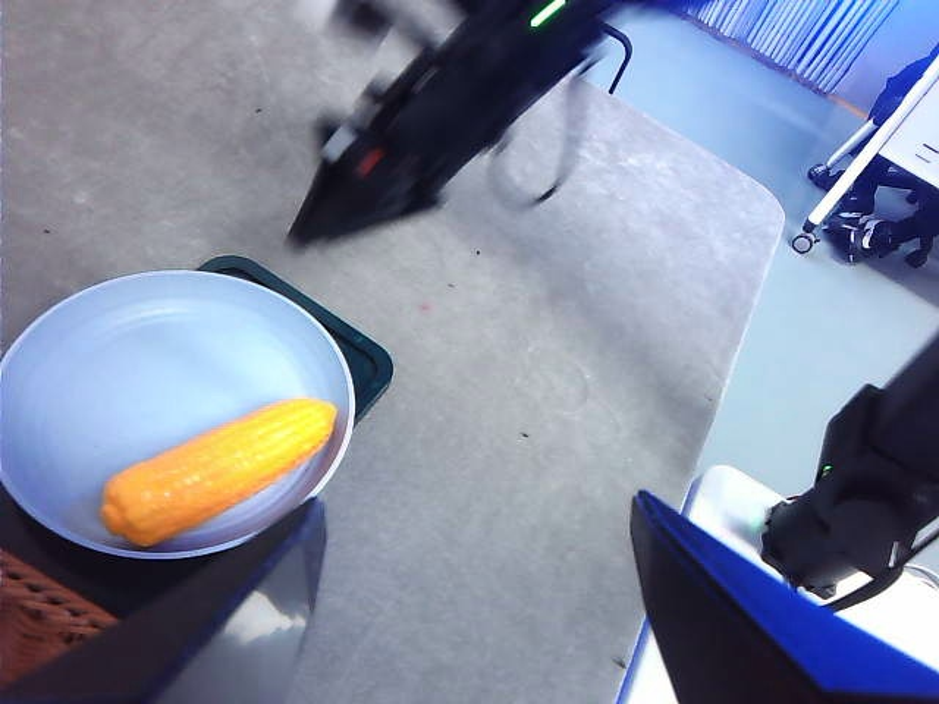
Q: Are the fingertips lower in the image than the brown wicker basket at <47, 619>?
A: No
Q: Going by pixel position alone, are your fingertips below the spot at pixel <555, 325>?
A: Yes
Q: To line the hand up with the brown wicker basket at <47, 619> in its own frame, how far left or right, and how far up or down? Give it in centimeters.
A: 19.2 centimetres to the left, 14.2 centimetres down
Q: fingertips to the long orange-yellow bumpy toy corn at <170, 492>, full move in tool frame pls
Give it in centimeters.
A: 16.9 centimetres to the left, 12.7 centimetres down, 20.9 centimetres forward
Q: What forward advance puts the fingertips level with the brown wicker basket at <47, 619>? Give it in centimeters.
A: 12.9 centimetres
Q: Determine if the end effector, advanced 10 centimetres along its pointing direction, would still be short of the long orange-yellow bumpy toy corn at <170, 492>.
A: Yes
